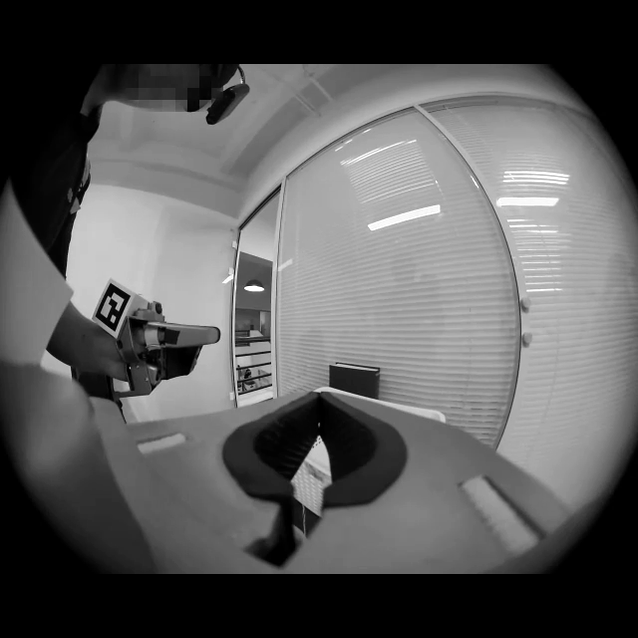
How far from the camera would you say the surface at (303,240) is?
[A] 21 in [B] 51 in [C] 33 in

C

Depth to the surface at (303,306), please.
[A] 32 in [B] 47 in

A

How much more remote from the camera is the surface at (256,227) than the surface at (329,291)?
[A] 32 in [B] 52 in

B

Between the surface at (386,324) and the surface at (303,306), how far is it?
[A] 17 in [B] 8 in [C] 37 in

A

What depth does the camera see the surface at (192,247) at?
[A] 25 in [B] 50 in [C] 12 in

B

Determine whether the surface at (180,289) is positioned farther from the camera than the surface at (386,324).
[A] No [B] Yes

B

